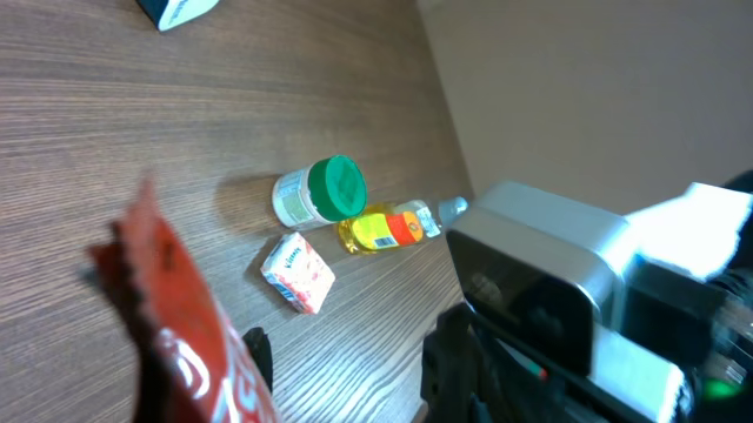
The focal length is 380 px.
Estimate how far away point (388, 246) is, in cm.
46.9
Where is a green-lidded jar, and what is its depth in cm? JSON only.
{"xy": [320, 192], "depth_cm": 36.8}
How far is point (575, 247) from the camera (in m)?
0.086
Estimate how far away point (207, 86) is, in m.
0.377
